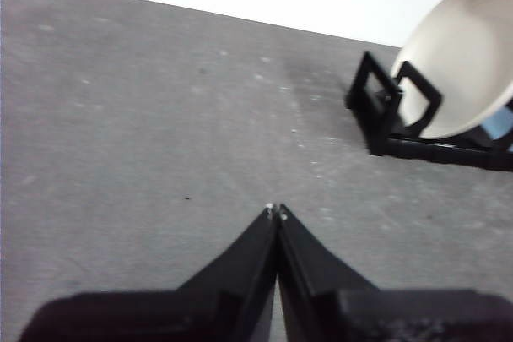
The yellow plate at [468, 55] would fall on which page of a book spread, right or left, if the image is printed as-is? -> right
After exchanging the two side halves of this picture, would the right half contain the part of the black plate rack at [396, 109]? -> no
